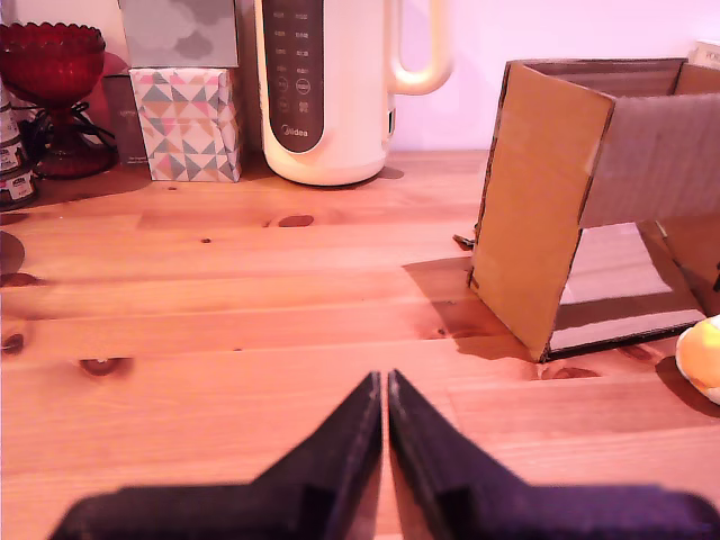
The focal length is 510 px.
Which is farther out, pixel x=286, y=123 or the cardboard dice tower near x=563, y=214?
pixel x=286, y=123
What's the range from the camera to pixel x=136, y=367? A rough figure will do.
approx. 331 mm
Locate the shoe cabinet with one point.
no shoe cabinet in view
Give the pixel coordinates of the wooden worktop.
x=226, y=304
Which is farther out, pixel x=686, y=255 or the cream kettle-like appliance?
the cream kettle-like appliance
